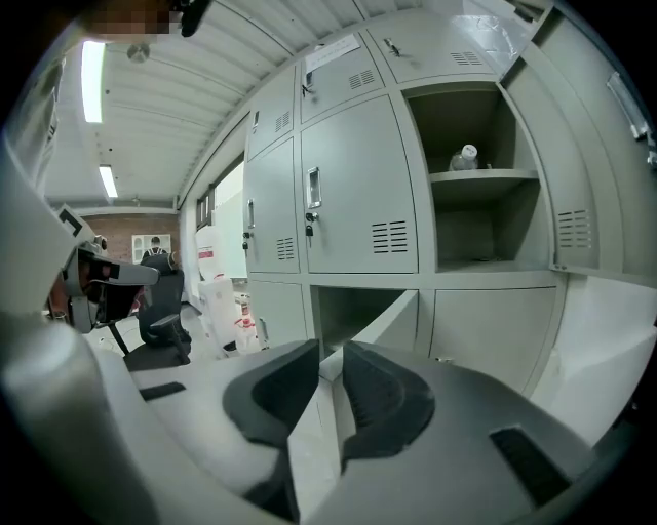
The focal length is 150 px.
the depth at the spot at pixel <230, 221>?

217.1 cm.

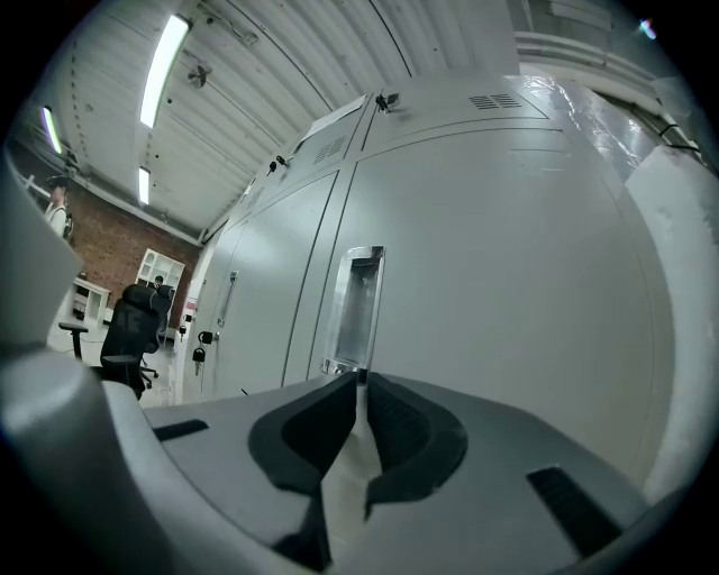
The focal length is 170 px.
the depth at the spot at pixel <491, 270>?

8.9 cm.

